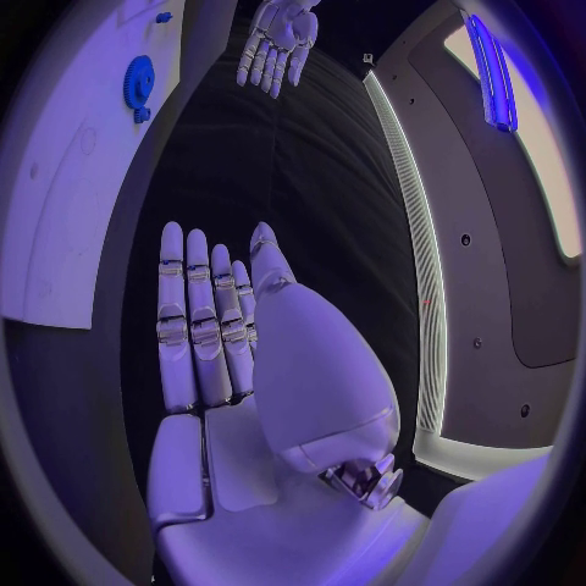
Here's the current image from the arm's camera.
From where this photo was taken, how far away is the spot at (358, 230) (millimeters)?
884 millimeters
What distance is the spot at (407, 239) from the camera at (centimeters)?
116.1 centimeters
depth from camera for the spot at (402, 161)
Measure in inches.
51.9 inches
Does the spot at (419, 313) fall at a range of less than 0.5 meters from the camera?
nope
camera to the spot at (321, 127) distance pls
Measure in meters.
0.900 meters
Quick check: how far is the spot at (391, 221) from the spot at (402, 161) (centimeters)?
84.7 centimeters
